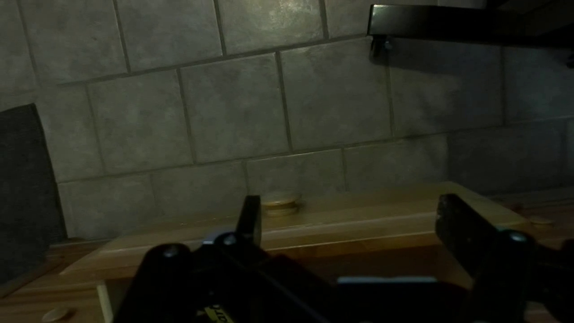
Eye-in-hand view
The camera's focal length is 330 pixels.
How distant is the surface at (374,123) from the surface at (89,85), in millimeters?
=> Approx. 891 mm
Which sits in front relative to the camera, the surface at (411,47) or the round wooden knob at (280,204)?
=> The round wooden knob at (280,204)
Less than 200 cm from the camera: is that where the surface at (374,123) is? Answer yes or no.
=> Yes
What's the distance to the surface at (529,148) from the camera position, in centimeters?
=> Approx. 93.6 cm
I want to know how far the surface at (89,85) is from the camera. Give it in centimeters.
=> Approx. 103.8 cm
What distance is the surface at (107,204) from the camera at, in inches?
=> Approx. 43.0 in
